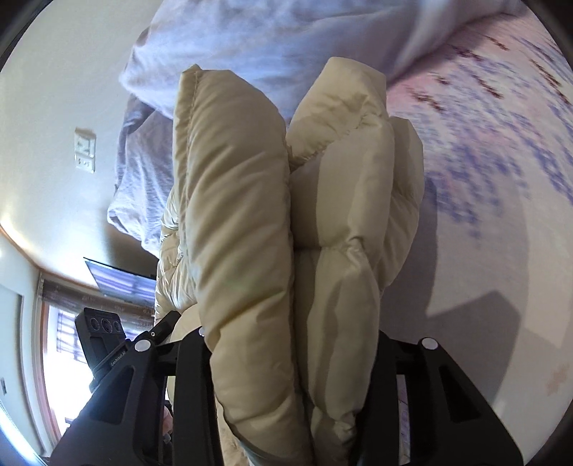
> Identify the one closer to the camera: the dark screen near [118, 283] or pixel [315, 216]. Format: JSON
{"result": "pixel [315, 216]"}
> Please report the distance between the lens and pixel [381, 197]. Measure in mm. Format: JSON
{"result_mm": 70}
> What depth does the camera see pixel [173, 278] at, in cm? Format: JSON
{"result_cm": 19.3}
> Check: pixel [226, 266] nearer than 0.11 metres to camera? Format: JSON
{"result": true}
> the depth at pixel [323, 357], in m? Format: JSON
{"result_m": 0.060}
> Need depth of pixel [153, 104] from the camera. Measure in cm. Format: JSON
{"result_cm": 26.8}
